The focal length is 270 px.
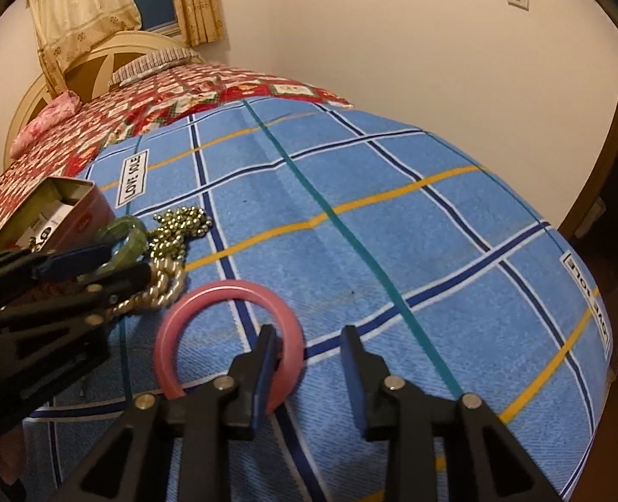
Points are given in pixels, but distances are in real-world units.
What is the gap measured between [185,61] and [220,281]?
1950 mm

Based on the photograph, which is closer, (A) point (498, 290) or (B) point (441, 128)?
(A) point (498, 290)

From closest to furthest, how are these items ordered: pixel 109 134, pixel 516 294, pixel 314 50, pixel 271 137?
pixel 516 294 → pixel 271 137 → pixel 109 134 → pixel 314 50

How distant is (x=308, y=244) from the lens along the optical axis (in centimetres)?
16.0

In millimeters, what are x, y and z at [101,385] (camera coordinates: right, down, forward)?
(-121, 76, 102)

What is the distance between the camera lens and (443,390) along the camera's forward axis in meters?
0.097

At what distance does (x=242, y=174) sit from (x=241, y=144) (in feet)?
0.180

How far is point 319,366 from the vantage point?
0.112 meters

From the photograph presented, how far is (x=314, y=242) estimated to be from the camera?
160 millimetres

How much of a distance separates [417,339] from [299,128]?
227 mm

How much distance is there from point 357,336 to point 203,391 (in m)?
0.064

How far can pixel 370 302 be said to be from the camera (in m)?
0.132

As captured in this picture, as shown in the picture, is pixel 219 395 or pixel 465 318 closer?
pixel 219 395

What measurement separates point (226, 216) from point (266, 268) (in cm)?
5.8

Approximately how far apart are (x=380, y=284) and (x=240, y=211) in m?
0.110

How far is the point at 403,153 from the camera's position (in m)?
0.215

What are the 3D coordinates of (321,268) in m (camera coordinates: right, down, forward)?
(0.007, 0.010, 0.148)

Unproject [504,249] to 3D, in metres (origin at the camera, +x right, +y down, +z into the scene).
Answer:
(0.133, -0.004, 0.142)

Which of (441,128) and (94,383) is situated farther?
(441,128)

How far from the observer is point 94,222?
0.160 m

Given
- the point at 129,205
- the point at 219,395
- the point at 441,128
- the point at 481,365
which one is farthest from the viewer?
the point at 441,128

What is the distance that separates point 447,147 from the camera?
225mm

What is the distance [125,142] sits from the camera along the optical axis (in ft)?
0.941
